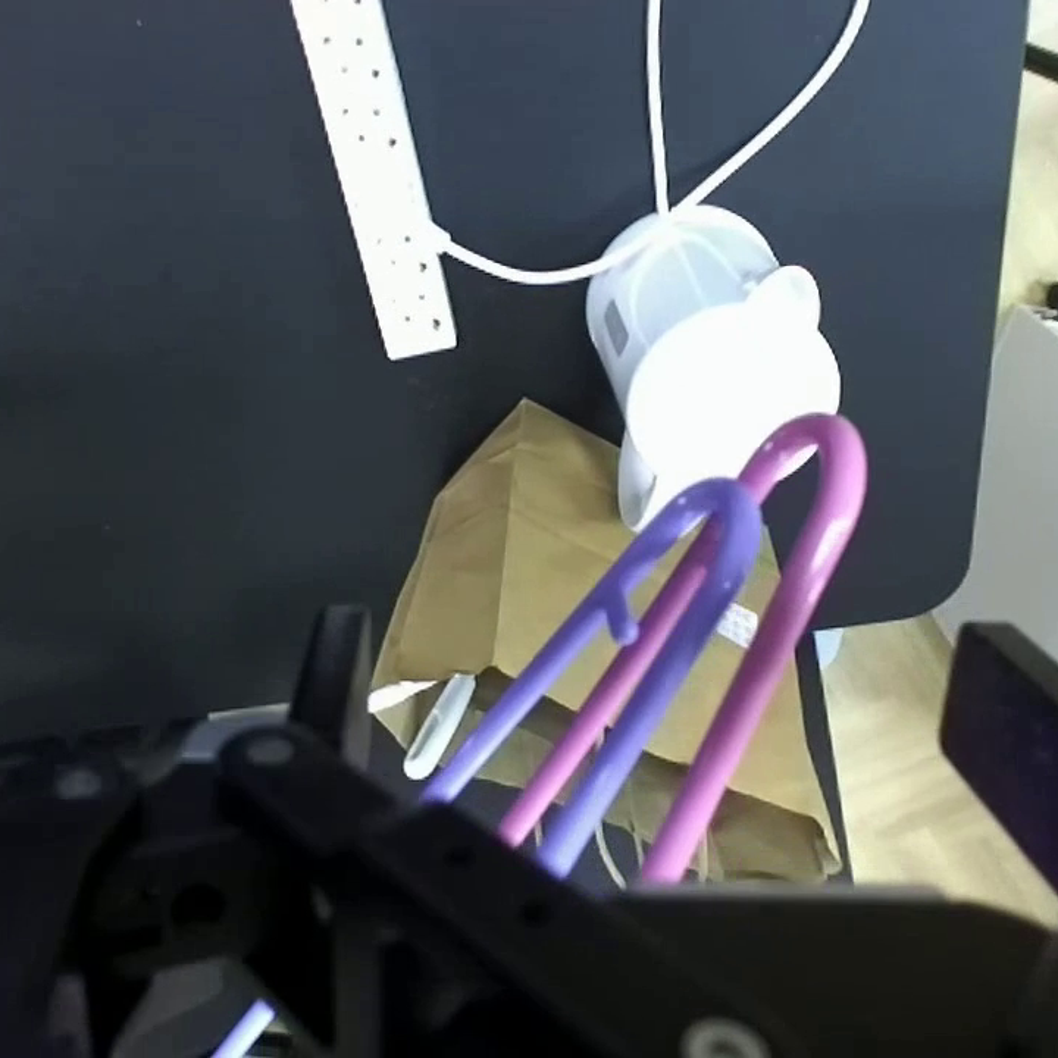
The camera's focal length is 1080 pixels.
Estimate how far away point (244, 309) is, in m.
0.778
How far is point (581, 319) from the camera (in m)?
0.784
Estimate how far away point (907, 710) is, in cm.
195.7
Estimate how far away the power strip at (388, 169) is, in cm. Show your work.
Actual size ~ 5.4 cm
Endpoints: (340, 182), (417, 162)
Size in pixels = sqrt((417 - 340)**2 + (182 - 162)**2) = 80 px
Depth = focal length * actual size / size in pixels = 1080 * 5.4 / 80 = 72.9 cm
